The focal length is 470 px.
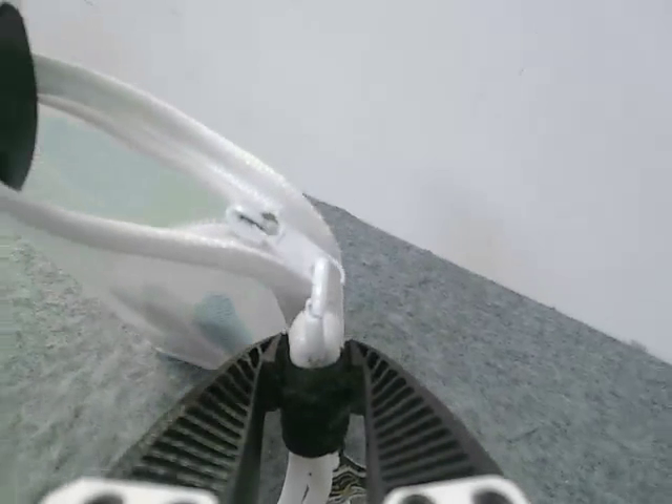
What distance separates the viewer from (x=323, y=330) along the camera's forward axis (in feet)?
0.39

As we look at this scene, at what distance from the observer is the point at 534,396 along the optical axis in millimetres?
306

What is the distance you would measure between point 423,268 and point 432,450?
322 mm

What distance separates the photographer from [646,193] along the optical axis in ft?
1.04

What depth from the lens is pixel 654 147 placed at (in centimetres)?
30.6

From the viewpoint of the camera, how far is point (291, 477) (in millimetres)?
125

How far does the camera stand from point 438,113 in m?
0.37

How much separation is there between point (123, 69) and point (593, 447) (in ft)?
1.94

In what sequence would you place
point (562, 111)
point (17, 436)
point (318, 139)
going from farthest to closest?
point (318, 139) > point (562, 111) > point (17, 436)

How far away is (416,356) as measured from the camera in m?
0.32

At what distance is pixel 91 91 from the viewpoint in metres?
0.13

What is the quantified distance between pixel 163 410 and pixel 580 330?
0.991ft

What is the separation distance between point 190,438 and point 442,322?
280 mm

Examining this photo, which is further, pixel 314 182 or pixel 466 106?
pixel 314 182

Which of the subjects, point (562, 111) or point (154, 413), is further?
point (562, 111)

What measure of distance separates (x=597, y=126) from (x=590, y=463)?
0.21 m

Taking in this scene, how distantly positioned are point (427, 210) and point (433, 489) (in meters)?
0.35

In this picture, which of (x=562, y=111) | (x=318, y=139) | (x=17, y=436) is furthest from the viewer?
(x=318, y=139)

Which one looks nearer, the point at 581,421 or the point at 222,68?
the point at 581,421

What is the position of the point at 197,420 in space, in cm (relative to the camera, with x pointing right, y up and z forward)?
(-2.9, -3.3, 9.4)

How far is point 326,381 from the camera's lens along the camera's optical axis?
11.5cm

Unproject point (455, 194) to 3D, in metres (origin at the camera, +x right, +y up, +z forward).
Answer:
(0.090, 0.048, 0.390)

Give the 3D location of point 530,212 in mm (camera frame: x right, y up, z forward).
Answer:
(141, 31, 362)
